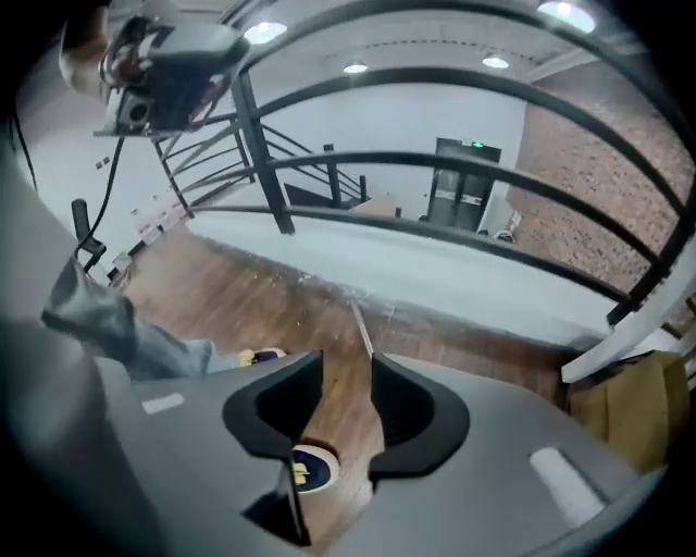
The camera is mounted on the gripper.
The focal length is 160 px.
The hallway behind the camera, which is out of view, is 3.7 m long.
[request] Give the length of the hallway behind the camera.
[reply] The hallway behind the camera is 3.7 m long.
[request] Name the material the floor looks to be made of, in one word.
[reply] Wood
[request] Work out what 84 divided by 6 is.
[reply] It's 14
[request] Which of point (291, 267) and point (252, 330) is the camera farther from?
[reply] Point (291, 267)
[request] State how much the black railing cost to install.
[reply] The photo can't tell me that.
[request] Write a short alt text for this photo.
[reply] Gripper view of an upper floor with black railings
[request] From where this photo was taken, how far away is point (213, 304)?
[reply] Around 22.3 inches
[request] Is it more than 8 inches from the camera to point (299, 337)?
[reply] Yes
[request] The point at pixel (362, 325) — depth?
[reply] Around 18.1 inches
